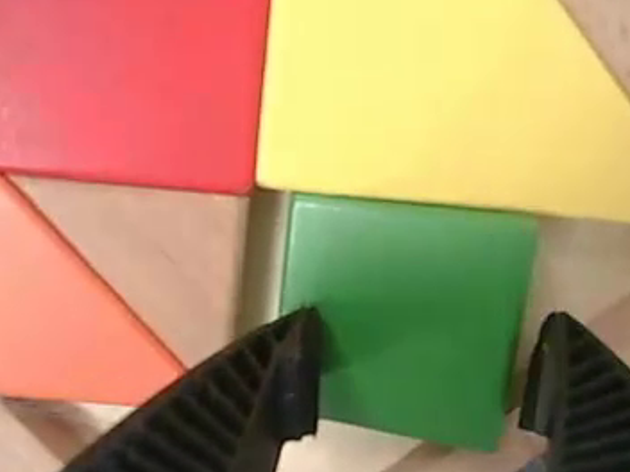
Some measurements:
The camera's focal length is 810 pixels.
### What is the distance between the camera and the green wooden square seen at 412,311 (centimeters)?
Around 12.1 cm.

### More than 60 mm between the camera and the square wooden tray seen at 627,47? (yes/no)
Yes.

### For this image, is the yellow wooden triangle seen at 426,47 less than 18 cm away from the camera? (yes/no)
Yes.

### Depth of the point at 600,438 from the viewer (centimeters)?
It's roughly 9.7 cm from the lens.

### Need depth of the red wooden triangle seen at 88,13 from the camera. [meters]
That's 0.112 m.

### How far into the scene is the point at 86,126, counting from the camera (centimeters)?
About 11.6 cm from the camera.

